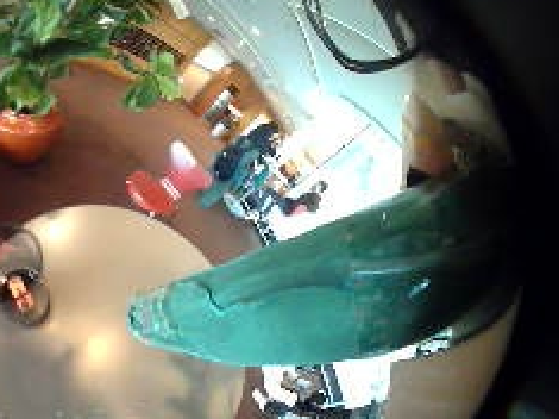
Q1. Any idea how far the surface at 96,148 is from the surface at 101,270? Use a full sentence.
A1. The direct distance between the surface at 96,148 and the surface at 101,270 works out to 1.98 metres.

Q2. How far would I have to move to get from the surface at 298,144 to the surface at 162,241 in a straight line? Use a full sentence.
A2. The vector from the surface at 298,144 to the surface at 162,241 has a length of 5.27 metres.

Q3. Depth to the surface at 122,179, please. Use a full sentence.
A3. The camera is separated from the surface at 122,179 by 1.36 metres.

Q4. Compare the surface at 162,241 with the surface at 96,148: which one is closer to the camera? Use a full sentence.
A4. Of the surface at 162,241 and the surface at 96,148, the lower depth value goes to the surface at 162,241.

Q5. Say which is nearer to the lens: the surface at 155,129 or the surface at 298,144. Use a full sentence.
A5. Weighing the surface at 155,129 against the surface at 298,144 for camera distance, the nearer is the surface at 155,129.

